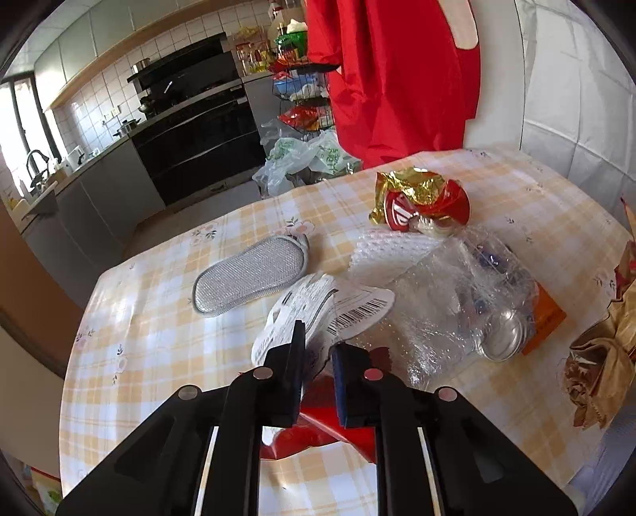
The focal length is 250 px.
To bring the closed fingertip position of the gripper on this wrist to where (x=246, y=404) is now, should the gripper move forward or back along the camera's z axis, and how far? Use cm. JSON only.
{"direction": "back", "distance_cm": 6.9}

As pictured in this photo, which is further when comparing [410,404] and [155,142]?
[155,142]

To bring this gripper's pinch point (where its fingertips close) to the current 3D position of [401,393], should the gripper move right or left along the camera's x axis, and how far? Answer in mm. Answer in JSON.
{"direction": "right", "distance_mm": 28}

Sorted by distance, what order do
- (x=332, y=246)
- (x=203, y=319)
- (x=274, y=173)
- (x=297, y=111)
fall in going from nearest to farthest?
(x=203, y=319) < (x=332, y=246) < (x=274, y=173) < (x=297, y=111)

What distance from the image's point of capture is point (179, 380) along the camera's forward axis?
0.727 ft

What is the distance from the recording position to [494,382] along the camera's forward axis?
0.158 meters

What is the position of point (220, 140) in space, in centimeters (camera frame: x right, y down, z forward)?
(-68.6, -88.0, 148.7)

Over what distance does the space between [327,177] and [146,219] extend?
1.608 m

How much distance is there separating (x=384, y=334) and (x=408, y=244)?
10.6cm

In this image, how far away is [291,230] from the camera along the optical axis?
0.367 m

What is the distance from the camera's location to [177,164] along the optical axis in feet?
4.864

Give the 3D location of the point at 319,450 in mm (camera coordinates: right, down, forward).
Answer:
(3, 153, 157)

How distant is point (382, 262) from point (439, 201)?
0.300 ft

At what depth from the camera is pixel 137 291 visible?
0.349 m

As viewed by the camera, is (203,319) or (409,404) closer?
(409,404)

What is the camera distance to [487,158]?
42.7cm

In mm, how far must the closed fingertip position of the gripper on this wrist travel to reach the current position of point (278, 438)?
103

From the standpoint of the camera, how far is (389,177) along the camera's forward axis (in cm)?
37.9

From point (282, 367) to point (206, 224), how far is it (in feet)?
1.409

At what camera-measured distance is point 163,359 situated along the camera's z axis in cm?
24.4

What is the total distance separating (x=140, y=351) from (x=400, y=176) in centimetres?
48.3

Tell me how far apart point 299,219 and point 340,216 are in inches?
2.53

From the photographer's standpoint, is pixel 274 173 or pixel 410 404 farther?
pixel 274 173

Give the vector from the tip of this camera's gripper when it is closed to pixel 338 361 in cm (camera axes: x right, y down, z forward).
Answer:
(0.9, 0.3, -4.1)

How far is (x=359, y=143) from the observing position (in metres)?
0.631

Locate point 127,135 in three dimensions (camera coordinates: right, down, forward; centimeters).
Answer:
(-134.8, -91.8, 116.7)

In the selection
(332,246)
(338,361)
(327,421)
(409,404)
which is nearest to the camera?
(409,404)
